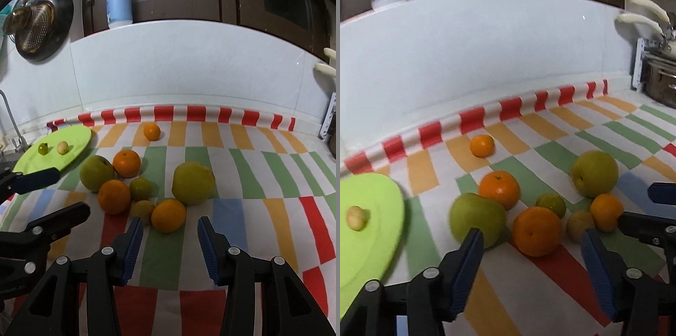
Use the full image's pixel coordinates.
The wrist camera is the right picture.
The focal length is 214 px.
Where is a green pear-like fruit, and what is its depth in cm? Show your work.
Location: (477, 215)
Edges: (448, 213), (507, 227)
Span in the image = √((507 - 448)² + (227 - 213)²) = 61 px
True span ≈ 5.0 cm
Depth = focal length · true span / span in the image = 214 · 5.0 / 61 = 17.5 cm
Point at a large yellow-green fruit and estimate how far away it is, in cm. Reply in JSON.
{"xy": [593, 173], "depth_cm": 20.1}
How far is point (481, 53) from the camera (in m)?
0.307
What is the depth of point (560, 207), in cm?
19.3
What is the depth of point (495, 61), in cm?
33.0
